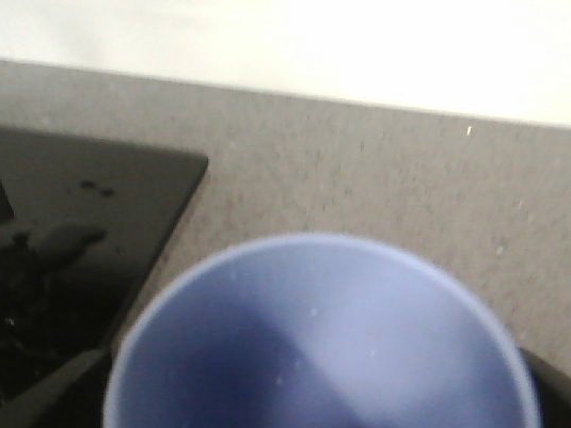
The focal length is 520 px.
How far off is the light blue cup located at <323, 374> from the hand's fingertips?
The distance from the fingertips to the light blue cup located at <323, 374> is 4 mm.
